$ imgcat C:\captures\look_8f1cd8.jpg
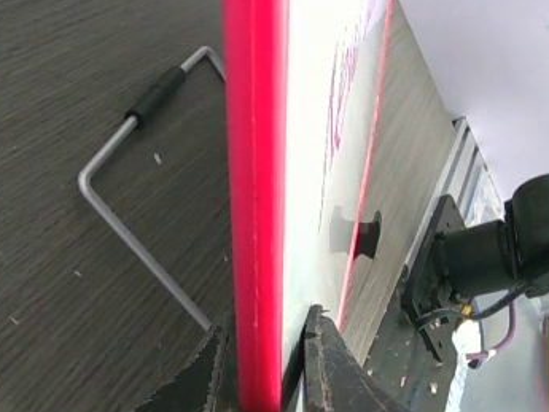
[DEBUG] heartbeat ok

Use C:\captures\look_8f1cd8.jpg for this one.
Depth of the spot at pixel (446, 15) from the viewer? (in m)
0.763m

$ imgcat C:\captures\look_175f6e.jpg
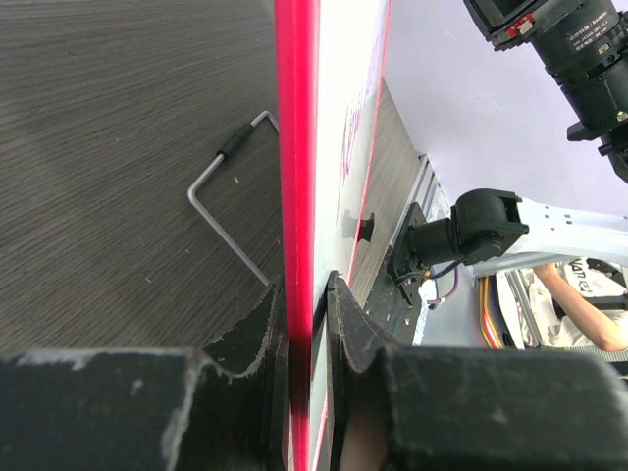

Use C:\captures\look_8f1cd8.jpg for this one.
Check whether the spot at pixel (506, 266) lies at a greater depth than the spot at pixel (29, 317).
yes

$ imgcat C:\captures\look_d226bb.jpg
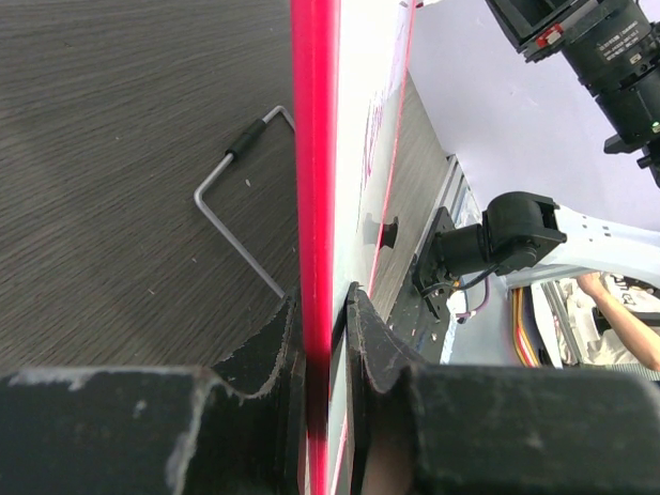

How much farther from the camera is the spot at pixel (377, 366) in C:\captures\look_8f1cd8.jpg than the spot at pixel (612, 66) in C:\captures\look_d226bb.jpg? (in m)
0.101m

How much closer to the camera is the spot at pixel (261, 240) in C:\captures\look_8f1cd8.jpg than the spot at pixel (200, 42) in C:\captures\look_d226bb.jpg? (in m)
0.224m

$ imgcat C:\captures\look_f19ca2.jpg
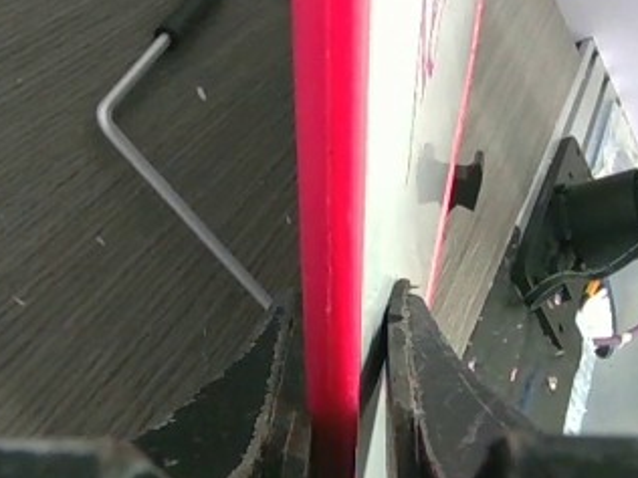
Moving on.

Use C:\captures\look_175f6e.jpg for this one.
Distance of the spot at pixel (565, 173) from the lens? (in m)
0.734m

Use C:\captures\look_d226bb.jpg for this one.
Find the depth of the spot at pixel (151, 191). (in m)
0.240m

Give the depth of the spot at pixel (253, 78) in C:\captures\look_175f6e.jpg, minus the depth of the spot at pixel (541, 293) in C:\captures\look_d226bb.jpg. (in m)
-0.579m

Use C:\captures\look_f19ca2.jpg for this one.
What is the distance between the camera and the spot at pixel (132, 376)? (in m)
0.251m

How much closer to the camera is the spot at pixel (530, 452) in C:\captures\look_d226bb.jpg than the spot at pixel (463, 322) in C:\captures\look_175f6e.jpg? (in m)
0.689m

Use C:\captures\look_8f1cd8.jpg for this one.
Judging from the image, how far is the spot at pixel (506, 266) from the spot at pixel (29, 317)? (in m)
0.408m

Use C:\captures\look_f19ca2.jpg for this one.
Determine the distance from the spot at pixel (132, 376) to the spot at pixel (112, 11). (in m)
0.129m

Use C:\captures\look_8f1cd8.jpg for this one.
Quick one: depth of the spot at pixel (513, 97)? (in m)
0.784m

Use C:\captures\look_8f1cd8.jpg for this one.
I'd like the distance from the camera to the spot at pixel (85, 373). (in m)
0.238m

